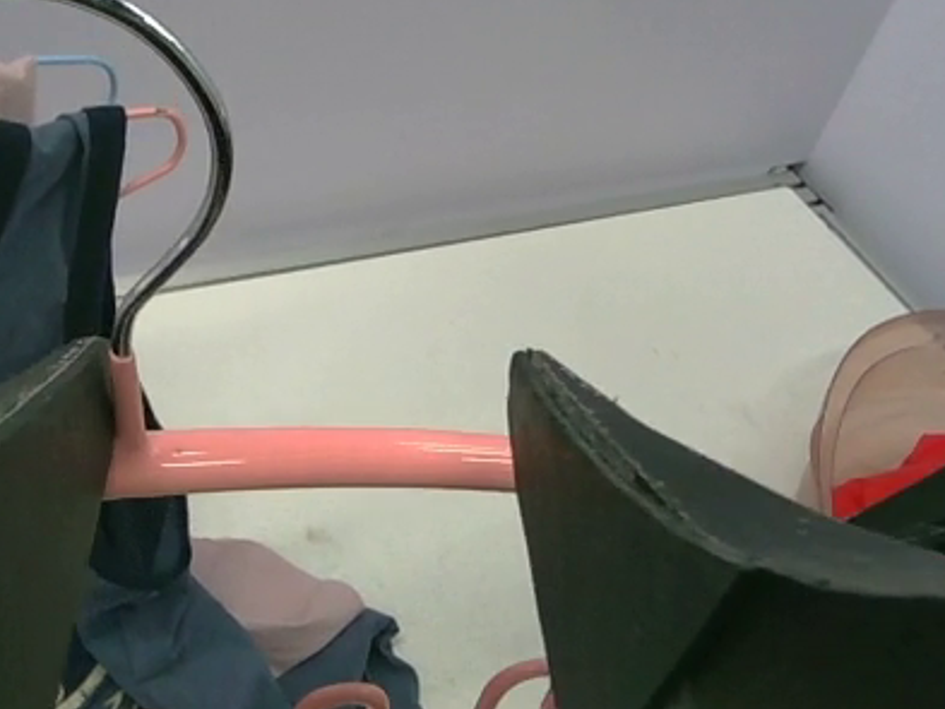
A hand reaching in from which edge of the photo is more likely to knock the navy cloth seen at column 18, row 253, right or left?
left
If you cut the picture in two and binned the half without the part of the navy cloth seen at column 18, row 253, which half, right or left, did you bin?
right
